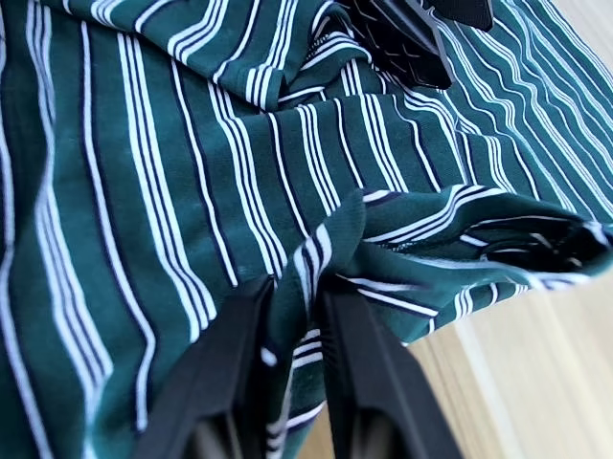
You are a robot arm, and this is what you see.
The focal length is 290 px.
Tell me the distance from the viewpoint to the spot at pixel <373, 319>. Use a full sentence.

The spot at pixel <373, 319> appears at a camera distance of 0.068 metres.

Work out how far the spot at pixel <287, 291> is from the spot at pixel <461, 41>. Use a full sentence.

The distance of the spot at pixel <287, 291> from the spot at pixel <461, 41> is about 0.244 metres.

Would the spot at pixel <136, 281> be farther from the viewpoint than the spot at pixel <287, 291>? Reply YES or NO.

YES

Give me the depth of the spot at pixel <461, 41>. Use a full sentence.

The camera sees the spot at pixel <461, 41> at a depth of 0.215 metres.

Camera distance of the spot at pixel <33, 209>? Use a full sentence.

Seen from the camera, the spot at pixel <33, 209> lies at a depth of 0.115 metres.

